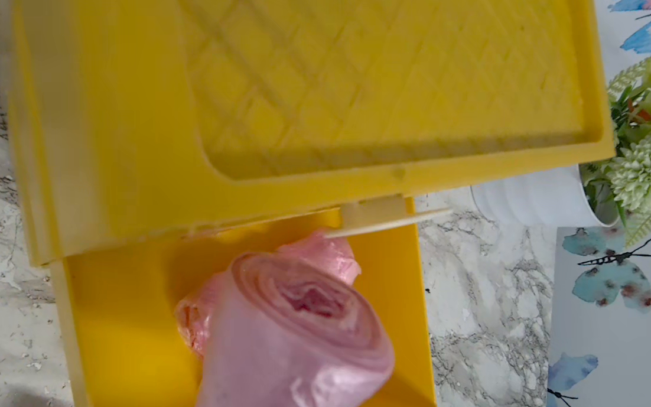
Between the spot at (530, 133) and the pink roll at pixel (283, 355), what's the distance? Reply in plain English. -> The vector from the spot at (530, 133) to the pink roll at pixel (283, 355) has a length of 10.2 centimeters.
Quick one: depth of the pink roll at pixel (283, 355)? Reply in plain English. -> In camera coordinates, the pink roll at pixel (283, 355) has a depth of 6.9 centimeters.
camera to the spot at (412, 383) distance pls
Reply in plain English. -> From where the picture was taken, the spot at (412, 383) is about 24.2 centimeters away.
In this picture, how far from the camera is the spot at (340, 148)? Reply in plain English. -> In camera coordinates, the spot at (340, 148) has a depth of 8.4 centimeters.
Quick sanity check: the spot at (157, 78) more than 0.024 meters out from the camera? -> yep
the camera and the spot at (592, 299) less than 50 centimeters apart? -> nope
